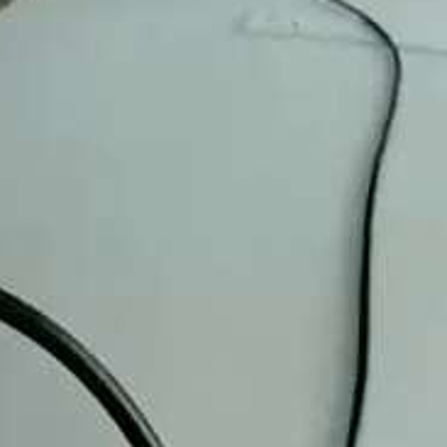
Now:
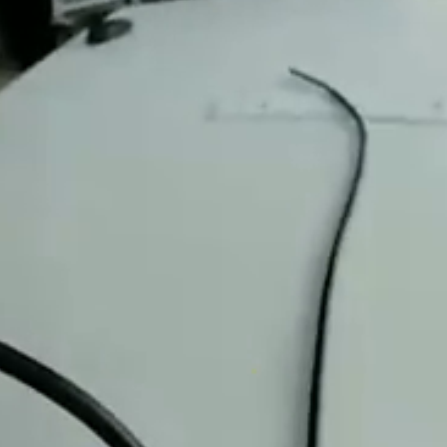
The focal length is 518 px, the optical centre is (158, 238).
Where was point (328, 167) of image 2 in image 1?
[361, 91]
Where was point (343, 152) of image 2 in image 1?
[377, 80]
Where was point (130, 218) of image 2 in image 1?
[156, 133]
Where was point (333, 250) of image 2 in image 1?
[371, 181]
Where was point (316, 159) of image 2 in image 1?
[348, 82]
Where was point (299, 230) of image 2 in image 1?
[335, 155]
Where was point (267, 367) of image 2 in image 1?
[307, 293]
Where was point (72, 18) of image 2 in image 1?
out of view
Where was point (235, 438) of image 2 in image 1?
[277, 367]
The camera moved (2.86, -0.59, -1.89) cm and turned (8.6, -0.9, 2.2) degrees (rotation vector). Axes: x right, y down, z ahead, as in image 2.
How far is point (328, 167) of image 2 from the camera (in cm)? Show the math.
Same point in image 1: (361, 91)
Lens distortion: too large to triangulate
Depth by eye ≈ 45.7 cm
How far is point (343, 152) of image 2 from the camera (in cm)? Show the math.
Same point in image 1: (377, 80)
Lens distortion: too large to triangulate
Depth by eye ≈ 47.2 cm
